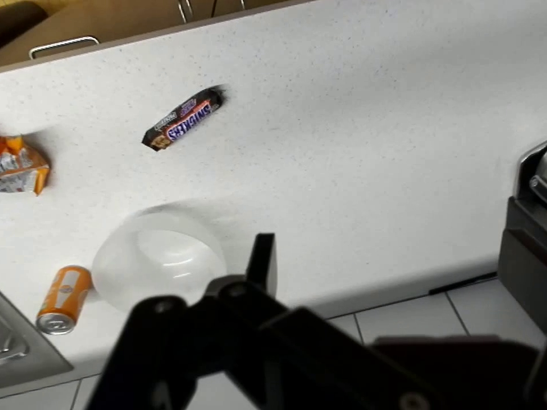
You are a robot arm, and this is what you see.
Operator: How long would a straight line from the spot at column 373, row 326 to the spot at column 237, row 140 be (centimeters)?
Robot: I get 50.5 centimeters.
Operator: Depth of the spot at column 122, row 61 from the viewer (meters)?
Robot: About 0.548 meters.
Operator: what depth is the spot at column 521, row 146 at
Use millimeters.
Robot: Looks like 660 millimeters.
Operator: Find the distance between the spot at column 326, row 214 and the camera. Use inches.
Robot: 28.5 inches.
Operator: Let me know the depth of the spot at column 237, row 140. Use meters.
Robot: It's 0.627 meters away.
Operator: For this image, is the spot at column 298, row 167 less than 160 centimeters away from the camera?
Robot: Yes.
